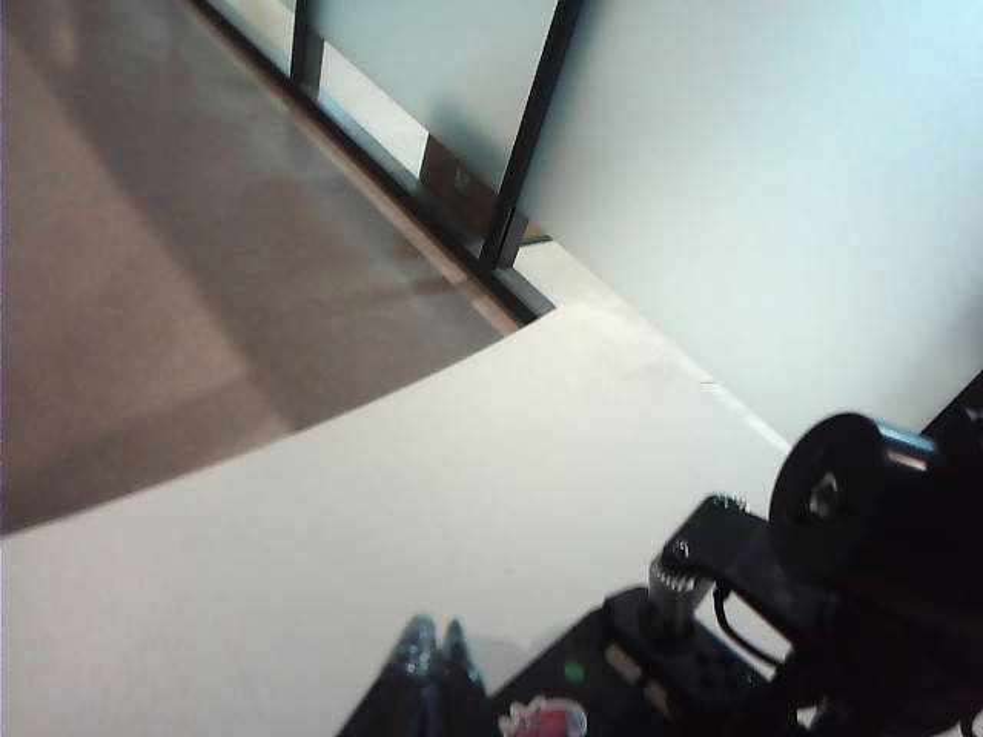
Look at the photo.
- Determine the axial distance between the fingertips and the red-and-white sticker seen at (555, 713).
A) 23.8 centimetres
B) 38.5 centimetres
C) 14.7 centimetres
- C
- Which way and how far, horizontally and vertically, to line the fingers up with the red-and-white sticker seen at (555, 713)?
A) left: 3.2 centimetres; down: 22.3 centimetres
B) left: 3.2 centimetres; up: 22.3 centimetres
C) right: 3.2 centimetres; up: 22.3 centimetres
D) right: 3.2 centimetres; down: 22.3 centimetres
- D
